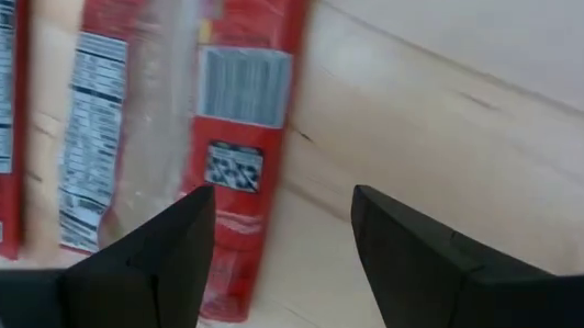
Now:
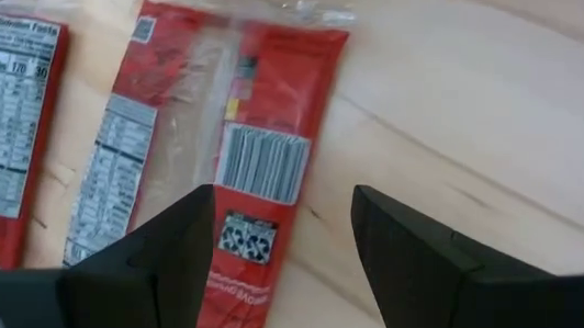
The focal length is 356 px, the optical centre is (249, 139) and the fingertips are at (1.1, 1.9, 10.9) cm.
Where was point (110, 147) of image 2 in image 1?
[85, 89]
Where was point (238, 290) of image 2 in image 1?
[230, 221]
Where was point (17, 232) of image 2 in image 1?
[13, 187]
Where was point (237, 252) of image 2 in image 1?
[225, 183]
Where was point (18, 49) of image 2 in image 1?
out of view
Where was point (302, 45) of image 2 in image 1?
out of view
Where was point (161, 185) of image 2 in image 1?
[142, 124]
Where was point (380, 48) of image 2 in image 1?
out of view
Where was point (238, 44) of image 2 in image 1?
out of view
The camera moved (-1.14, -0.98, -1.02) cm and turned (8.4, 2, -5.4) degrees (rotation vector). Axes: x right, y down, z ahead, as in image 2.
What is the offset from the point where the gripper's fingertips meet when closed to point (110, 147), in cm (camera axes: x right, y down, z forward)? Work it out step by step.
Same point in image 1: (85, 89)
Lens distortion: small
With the camera's turn undone = (85, 89) rotated by (-8.4, -2, 5.4) degrees = (75, 125)
Parallax in x = 75 - 110 = -35 px
Pixels from centre = 75 - 249 = -174 px
Depth = (focal length × move right - pixels from centre × move ahead) / parallax = (356 × (-1.14) - (-174) × (-1.02)) / (-35) = (-405.84 - 177.48) / (-35) = -583.32 / (-35) = 16.7 cm
Right of the camera = (x - centre x) × depth / focal length = (110 - 249) × 16.7 / 356 = -6.5 cm
Down from the camera = (y - centre y) × depth / focal length = (147 - 139) × 16.7 / 356 = 0.4 cm
Offset = (right, down, depth) - fingertips = (-6.5, 0.4, 16.7) - (1.1, 1.9, 10.9) = (-7.6, -1.5, 5.8) cm
Would closing now pinch that exact spot? no
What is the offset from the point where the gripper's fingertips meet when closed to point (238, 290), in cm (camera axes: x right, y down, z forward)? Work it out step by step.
Same point in image 1: (230, 221)
Lens distortion: small
With the camera's turn undone = (230, 221) rotated by (-8.4, -2, 5.4) degrees = (206, 276)
Parallax in x = 206 - 238 = -32 px
Pixels from centre = 206 - 249 = -43 px
Depth = (focal length × move right - pixels from centre × move ahead) / parallax = (356 × (-1.14) - (-43) × (-1.02)) / (-32) = (-405.84 - 43.86) / (-32) = -449.7 / (-32) = 14.1 cm
Right of the camera = (x - centre x) × depth / focal length = (238 - 249) × 14.1 / 356 = -0.4 cm
Down from the camera = (y - centre y) × depth / focal length = (290 - 139) × 14.1 / 356 = 6.0 cm
Offset = (right, down, depth) - fingertips = (-0.4, 6.0, 14.1) - (1.1, 1.9, 10.9) = (-1.5, 4.1, 3.2) cm
Would closing now pinch that exact spot? no
